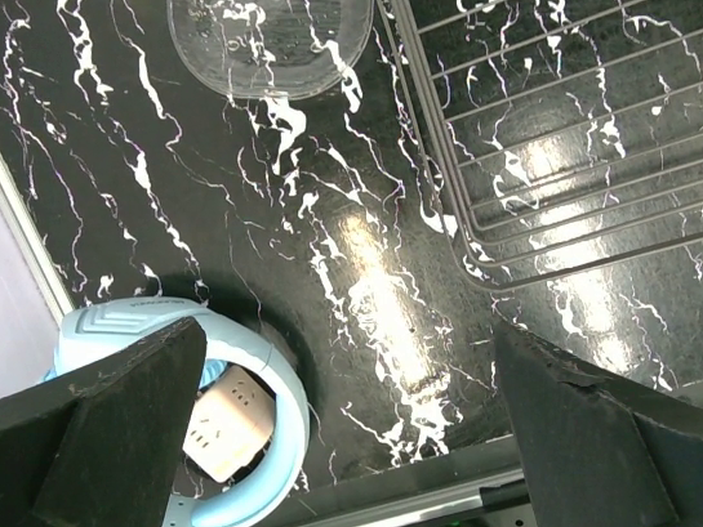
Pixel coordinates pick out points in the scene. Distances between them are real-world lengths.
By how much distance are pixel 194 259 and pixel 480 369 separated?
0.241 metres

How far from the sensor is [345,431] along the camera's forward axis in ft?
1.353

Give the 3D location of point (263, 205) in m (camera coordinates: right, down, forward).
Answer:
(-0.067, -0.044, 0.386)

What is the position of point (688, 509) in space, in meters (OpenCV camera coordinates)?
(0.043, 0.032, 0.063)

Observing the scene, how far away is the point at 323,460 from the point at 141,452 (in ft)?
1.118

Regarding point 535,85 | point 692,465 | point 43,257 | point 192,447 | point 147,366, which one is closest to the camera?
point 692,465

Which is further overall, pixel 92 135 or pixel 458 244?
pixel 92 135

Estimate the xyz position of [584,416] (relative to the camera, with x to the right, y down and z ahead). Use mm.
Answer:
(43, 28, 91)

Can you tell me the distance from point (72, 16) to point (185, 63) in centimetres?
9.7

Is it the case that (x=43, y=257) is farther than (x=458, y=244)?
Yes

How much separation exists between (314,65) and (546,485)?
322 mm

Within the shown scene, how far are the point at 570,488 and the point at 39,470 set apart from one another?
3.62 inches

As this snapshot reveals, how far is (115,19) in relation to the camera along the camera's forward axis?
0.377 metres

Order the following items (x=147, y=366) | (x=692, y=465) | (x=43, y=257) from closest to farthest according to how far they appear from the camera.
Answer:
(x=692, y=465), (x=147, y=366), (x=43, y=257)

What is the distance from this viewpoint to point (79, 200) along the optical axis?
411mm

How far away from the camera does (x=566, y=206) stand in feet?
1.148

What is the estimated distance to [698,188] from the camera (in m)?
0.334

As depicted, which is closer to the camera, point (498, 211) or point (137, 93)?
point (498, 211)

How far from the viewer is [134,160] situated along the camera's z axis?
1.299ft

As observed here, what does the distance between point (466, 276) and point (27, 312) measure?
1.266 ft

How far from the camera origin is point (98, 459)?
0.288 feet

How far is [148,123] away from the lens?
388mm

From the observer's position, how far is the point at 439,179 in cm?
36.1
